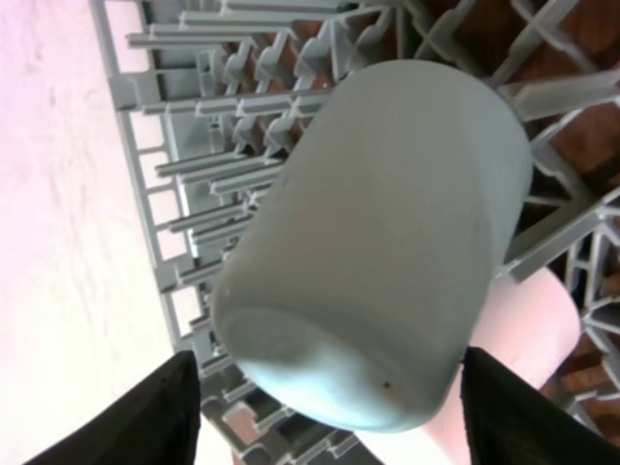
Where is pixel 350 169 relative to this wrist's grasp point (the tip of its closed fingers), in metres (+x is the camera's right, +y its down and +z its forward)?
(0.005, -0.050, 0.007)

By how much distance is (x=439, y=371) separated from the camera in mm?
90

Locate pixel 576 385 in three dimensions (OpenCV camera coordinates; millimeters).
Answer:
(137, 79, 207)

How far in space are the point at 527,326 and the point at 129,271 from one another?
53.3cm

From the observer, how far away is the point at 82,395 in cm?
58.8

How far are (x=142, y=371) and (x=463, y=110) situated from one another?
0.642 metres

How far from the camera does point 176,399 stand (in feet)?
0.270

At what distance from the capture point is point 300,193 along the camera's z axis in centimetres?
10.4

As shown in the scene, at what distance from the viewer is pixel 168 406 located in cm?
7.9

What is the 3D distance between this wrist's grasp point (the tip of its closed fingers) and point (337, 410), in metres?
0.012

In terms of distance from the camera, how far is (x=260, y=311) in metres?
0.094

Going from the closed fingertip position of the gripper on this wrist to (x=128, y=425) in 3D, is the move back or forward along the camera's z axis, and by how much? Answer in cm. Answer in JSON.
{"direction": "back", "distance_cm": 3.0}

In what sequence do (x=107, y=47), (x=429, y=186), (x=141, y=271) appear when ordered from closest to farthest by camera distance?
(x=429, y=186) < (x=107, y=47) < (x=141, y=271)

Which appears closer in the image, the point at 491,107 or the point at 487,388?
the point at 487,388

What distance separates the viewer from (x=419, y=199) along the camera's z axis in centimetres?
9.7

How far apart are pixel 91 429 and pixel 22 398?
0.604 metres

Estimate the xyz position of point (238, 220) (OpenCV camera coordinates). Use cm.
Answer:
(-7.1, -1.2, 42.6)

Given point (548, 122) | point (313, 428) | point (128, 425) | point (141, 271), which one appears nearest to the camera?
point (128, 425)

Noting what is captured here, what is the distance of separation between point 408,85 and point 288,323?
0.241 ft

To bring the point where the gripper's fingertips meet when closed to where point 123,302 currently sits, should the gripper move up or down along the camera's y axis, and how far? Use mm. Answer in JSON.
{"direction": "down", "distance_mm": 61}

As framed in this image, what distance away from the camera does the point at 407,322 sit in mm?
87

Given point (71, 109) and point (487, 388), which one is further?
point (71, 109)

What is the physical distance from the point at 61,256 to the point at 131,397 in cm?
51.9

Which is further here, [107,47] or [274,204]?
[107,47]

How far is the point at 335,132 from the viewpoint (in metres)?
0.114

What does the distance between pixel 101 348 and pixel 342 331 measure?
59.1cm

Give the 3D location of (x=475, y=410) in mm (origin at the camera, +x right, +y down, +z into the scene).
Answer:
(35, 37, 85)
